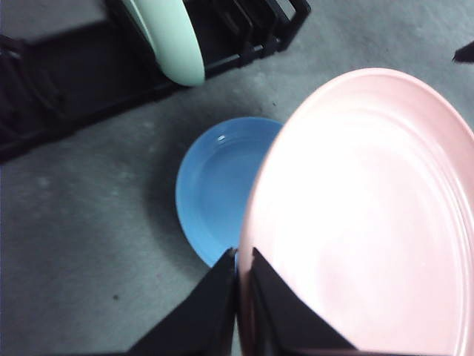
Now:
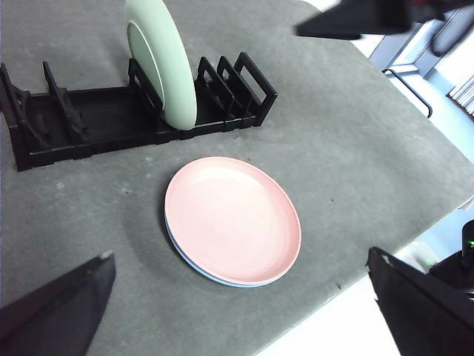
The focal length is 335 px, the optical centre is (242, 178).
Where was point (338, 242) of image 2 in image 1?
hidden
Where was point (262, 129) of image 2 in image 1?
[289, 54]
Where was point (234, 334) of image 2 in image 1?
hidden
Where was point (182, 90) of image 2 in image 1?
[178, 44]
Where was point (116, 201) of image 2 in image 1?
[117, 192]
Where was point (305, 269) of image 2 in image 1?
hidden
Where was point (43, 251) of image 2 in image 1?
[40, 274]
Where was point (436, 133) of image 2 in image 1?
out of view
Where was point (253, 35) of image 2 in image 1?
out of view
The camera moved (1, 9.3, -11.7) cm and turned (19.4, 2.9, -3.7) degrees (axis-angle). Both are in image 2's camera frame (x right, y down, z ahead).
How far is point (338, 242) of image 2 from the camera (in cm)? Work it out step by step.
Match in image 1: hidden, so can't triangulate
Depth by eye ~ 54.7 cm
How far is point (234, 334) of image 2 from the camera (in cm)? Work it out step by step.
Match in image 1: hidden, so can't triangulate
Depth by eye ~ 39.9 cm
